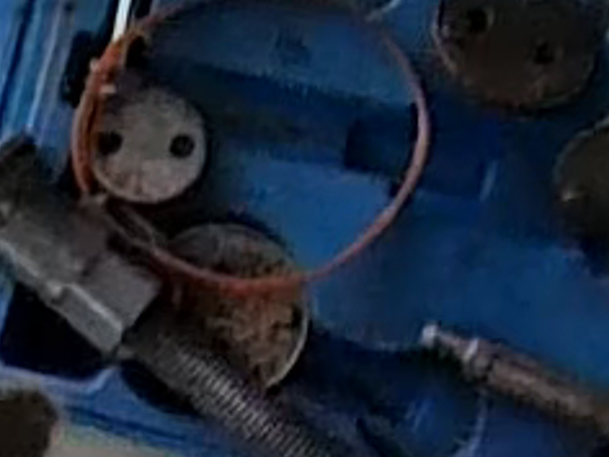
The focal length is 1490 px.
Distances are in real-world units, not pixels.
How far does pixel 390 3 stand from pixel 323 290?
0.07 m

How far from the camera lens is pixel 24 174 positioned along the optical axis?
0.36 metres

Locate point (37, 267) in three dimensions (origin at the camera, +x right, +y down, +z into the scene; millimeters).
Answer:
(-65, 9, 361)

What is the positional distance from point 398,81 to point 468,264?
50 millimetres

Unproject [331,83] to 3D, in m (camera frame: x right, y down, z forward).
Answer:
(0.007, -0.037, 0.385)

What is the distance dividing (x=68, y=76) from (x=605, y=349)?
0.504 feet

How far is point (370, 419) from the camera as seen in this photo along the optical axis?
1.303ft

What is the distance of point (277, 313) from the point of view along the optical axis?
0.40 metres

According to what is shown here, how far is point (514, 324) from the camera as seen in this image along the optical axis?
38.4 centimetres

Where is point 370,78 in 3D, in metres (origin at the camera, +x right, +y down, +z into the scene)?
(0.016, -0.038, 0.384)

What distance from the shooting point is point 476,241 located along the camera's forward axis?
38.8 centimetres

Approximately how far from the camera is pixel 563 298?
0.39 meters

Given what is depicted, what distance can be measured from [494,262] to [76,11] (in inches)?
4.98

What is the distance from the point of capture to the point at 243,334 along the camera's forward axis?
39.6 centimetres

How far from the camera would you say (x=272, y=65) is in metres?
0.39

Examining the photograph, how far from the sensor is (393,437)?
0.40 metres
